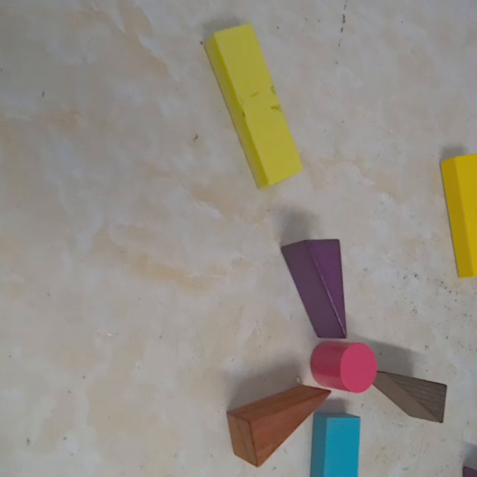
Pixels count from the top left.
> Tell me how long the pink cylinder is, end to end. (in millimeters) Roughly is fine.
roughly 41 mm
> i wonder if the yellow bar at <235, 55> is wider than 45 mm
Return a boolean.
false
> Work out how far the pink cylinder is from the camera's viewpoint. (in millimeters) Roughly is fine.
roughly 271 mm
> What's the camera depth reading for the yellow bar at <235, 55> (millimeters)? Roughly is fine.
roughly 264 mm
